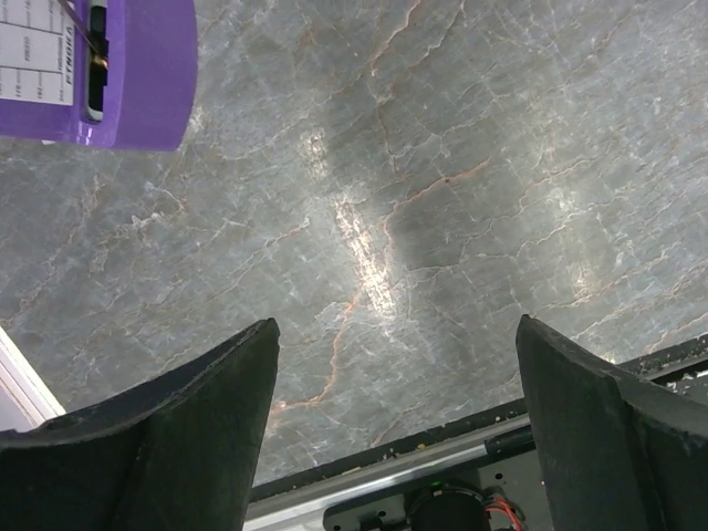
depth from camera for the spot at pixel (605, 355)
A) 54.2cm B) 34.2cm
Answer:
B) 34.2cm
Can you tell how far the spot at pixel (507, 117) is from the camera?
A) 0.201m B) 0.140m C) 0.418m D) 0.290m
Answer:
D) 0.290m
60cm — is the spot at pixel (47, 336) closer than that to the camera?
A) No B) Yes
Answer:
B) Yes
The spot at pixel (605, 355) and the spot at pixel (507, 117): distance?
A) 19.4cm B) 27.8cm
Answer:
A) 19.4cm
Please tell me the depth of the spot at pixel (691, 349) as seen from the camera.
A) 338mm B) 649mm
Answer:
A) 338mm
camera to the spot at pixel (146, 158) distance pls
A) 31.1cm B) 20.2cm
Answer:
A) 31.1cm
